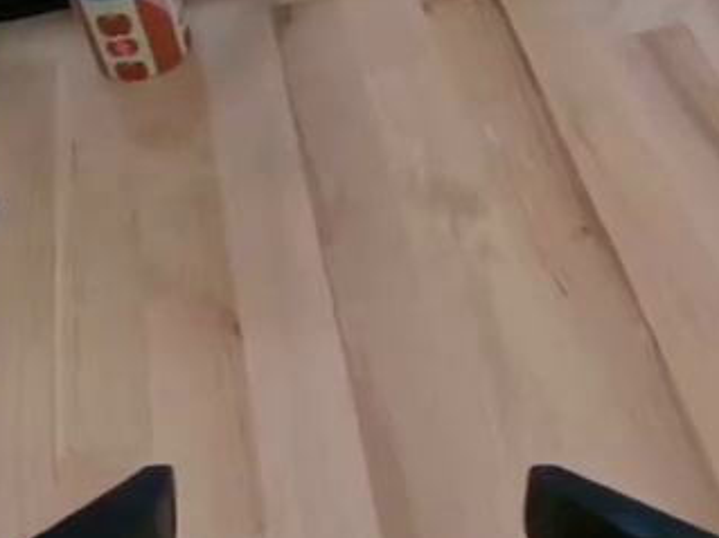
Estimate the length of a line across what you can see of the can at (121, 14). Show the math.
Physical size ≈ 5.7 cm
Edges: (82, 24), (178, 0)
Size in pixels = sqrt((178 - 82)^2 + (24 - 0)^2) = 99 px
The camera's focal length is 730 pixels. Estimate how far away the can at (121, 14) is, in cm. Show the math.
Distance from the camera = focal length * physical size / size in pixels = 730 * 5.7 / 99 = 42.0 cm
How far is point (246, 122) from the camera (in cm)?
42.1
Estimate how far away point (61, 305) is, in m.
0.38
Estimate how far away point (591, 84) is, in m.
0.40
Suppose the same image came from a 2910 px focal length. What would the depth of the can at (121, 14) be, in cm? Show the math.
Distance from the camera = focal length * physical size / size in pixels = 2910 * 5.7 / 99 = 167.5 cm
